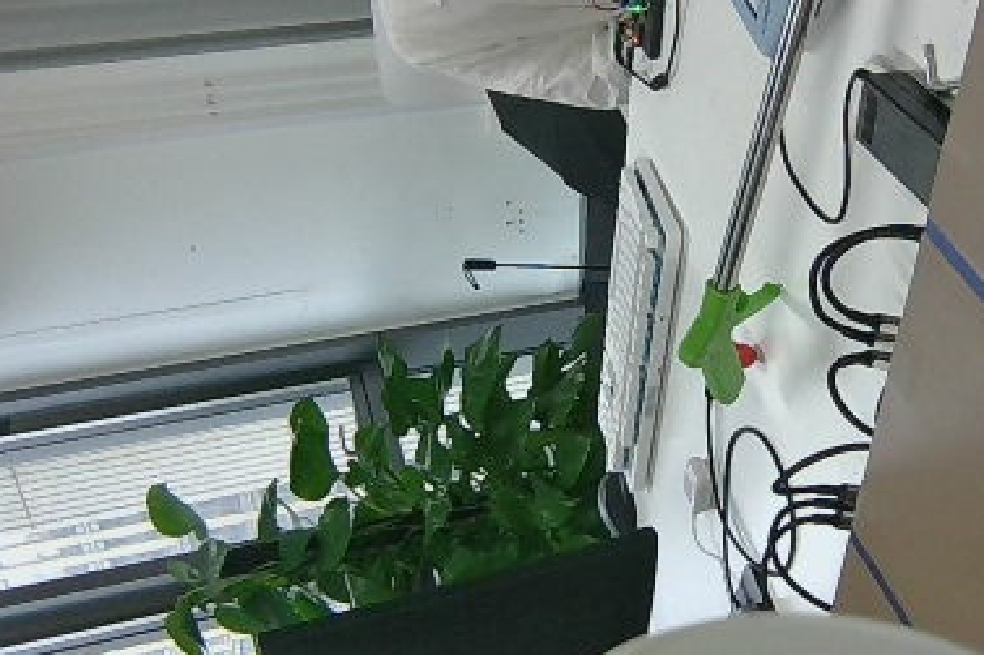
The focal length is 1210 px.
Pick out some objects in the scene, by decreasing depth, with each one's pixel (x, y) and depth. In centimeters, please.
- white keyboard: [643, 277], 127.4 cm
- black power adapter: [750, 591], 115.8 cm
- black power adapter: [904, 123], 71.6 cm

